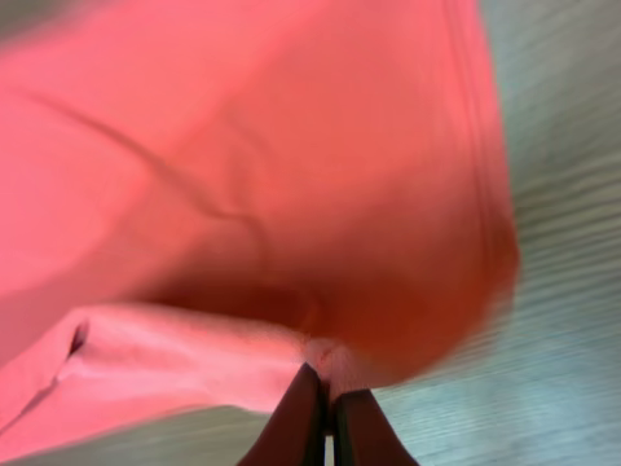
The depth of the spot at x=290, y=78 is 26.4 centimetres.
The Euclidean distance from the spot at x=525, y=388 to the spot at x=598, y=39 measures 20.5 centimetres.
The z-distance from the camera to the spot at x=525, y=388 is 25.9 centimetres.
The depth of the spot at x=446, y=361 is 27.3 centimetres.
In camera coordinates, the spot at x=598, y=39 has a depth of 20.6 centimetres.
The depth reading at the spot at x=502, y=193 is 23.8 centimetres.
